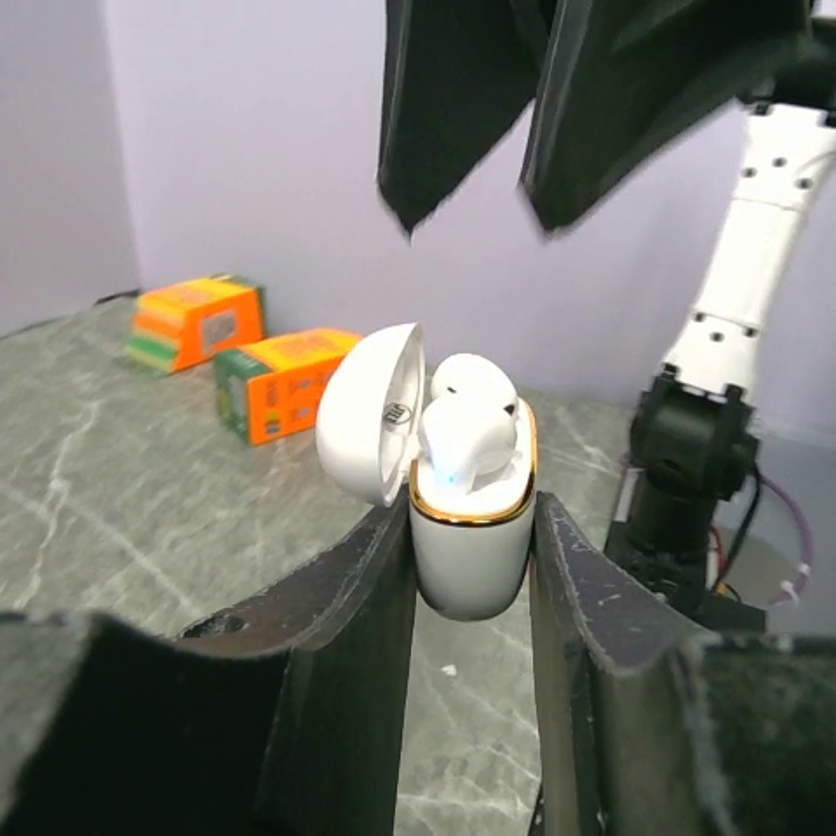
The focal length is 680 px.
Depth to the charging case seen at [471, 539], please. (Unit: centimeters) 11.2 centimeters
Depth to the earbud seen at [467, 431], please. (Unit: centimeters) 11.7 centimeters
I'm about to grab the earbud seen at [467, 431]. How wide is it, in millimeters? 16 millimeters
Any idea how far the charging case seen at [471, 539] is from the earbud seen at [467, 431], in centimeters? 1.8 centimeters
